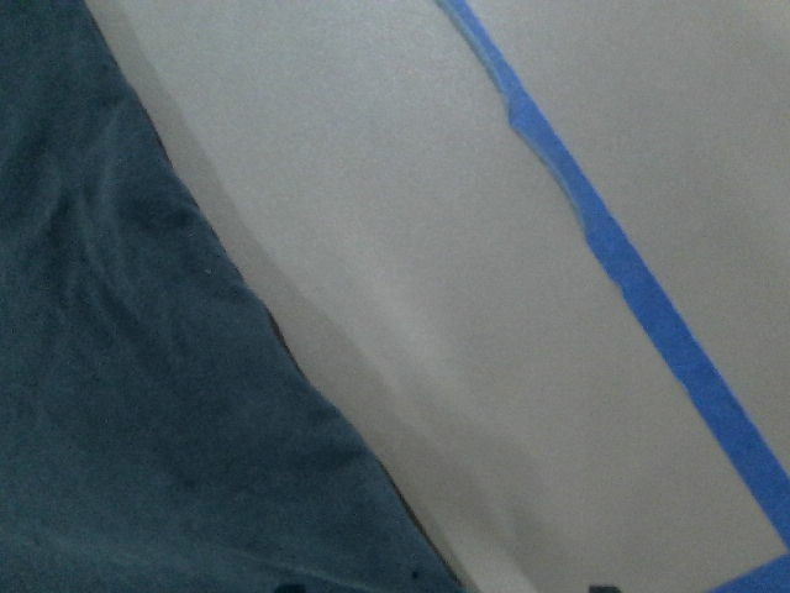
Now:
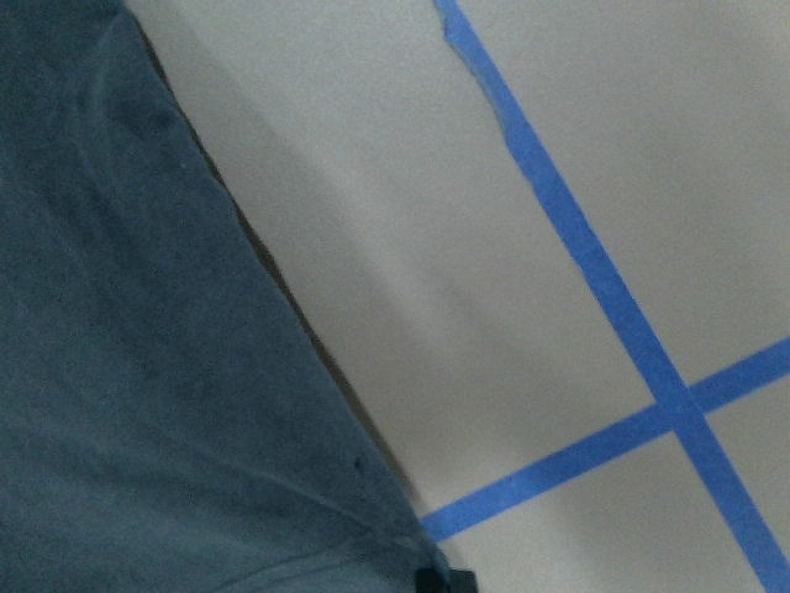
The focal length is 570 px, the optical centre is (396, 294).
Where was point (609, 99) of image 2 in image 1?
[707, 189]
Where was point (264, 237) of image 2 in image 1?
[304, 350]
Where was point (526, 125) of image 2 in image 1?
[609, 220]
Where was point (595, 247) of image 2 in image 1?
[701, 362]
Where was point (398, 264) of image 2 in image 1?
[462, 382]
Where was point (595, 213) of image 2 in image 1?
[699, 321]
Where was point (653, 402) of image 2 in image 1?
[785, 551]
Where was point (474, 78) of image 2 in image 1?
[545, 167]
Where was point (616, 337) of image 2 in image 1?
[734, 471]
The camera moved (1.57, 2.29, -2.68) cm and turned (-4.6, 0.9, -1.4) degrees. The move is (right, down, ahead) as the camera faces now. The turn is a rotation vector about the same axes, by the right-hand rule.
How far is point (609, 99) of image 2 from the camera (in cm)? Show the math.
Same point in image 1: (707, 189)
Lens distortion: small
With the camera's turn undone = (707, 189) rotated by (4.6, -0.9, 1.4) degrees = (704, 150)
Parallax in x = 704 - 609 = 95 px
Pixels from centre = 704 - 396 = 308 px
Depth = (focal length × move right - pixels from centre × move ahead) / parallax = (570 × 1.57 - 308 × (-2.68)) / 95 = (894.9 - (-825.44)) / 95 = 1720.34 / 95 = 18.1 cm
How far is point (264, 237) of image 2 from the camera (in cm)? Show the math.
Same point in image 1: (304, 350)
Lens distortion: small
With the camera's turn undone = (304, 350) rotated by (4.6, -0.9, 1.4) degrees = (294, 302)
Parallax in y = 302 - 237 = 65 px
Pixels from centre = 302 - 294 = 8 px
Depth = (focal length × move down - pixels from centre × move ahead) / parallax = (570 × 2.29 - 8 × (-2.68)) / 65 = (1305.3 - (-21.44)) / 65 = 1326.74 / 65 = 20.4 cm
